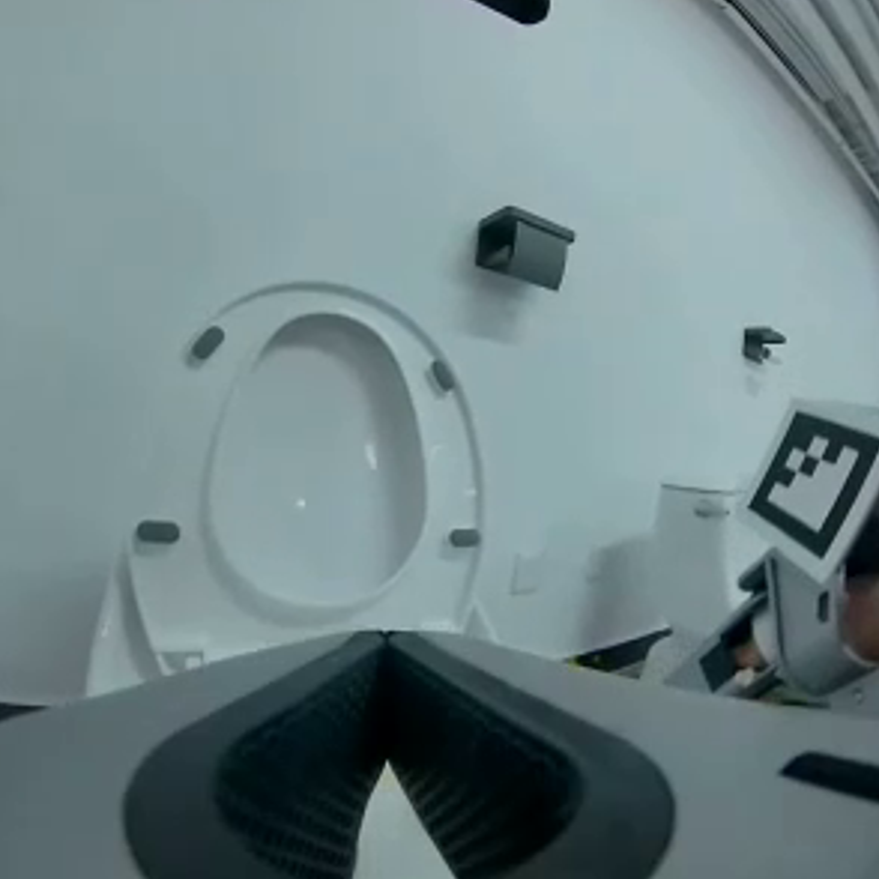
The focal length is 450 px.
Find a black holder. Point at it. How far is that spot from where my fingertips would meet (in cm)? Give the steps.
Where the fingertips would meet: at (424, 618), depth ≈ 11.0 cm
Black holder: at (524, 246), depth ≈ 75.5 cm
Ahead = object depth - fingertip depth = 75.5 - 11.0 = 64.5 cm
Right of the fingertips ≈ 22.3 cm
Down from the fingertips ≈ -34.5 cm
Total distance = √(ahead² + right² + down²) = √(64.5² + 22.3² + (-34.5)²) = 76.5 cm
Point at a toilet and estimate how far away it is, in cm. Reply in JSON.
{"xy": [318, 503], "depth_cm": 45.0}
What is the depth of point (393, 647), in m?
0.098
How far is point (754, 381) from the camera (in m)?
1.260
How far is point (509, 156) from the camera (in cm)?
84.8
